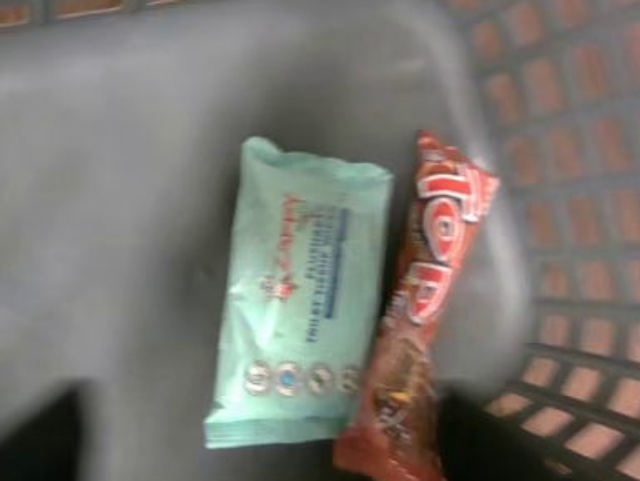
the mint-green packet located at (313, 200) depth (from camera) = 24.2 centimetres.
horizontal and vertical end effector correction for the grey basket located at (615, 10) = 15.5 centimetres right, 5.0 centimetres up.
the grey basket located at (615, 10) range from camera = 23.1 centimetres.
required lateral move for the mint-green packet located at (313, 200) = Right.
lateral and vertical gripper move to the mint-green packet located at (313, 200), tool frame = 2.5 centimetres right, 2.8 centimetres down.
